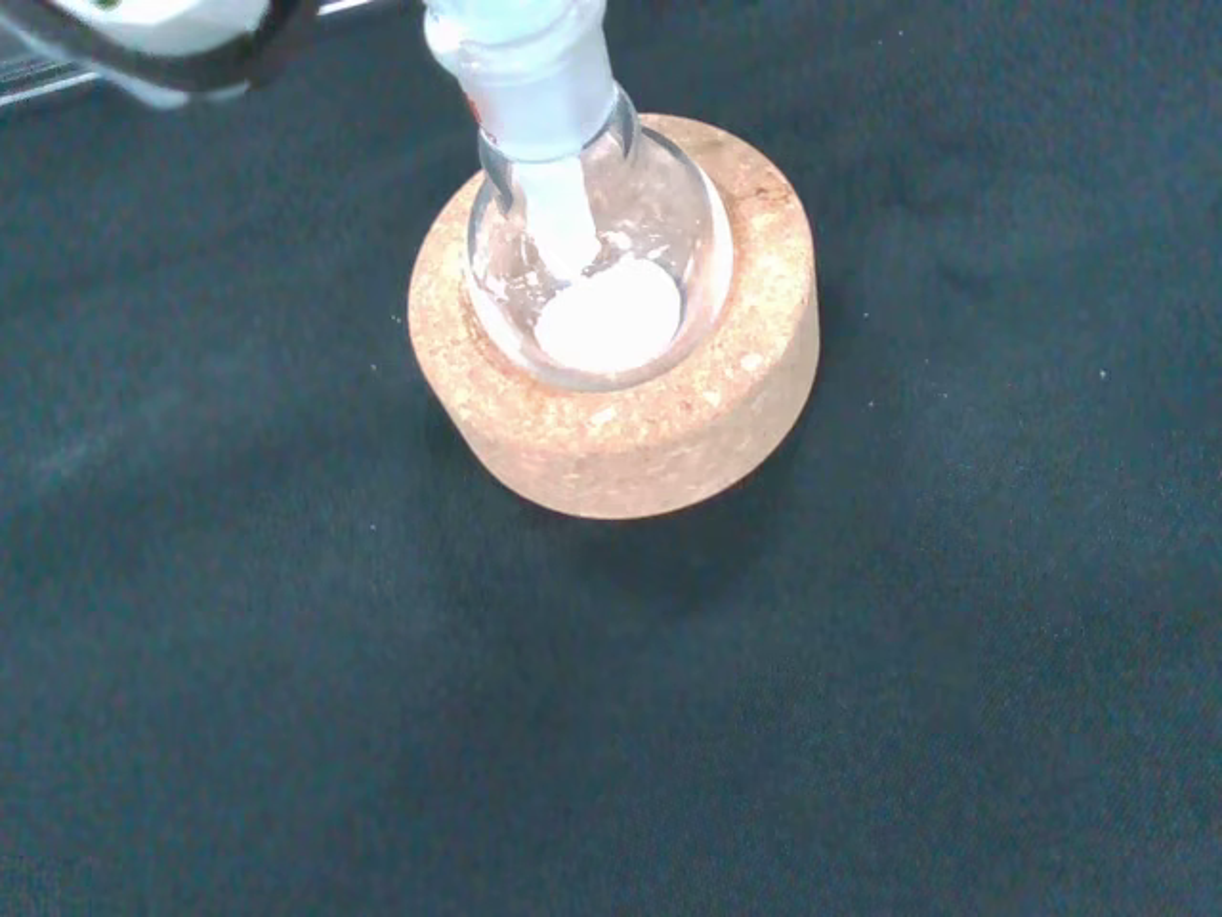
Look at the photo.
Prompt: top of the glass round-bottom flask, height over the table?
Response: around 65 mm

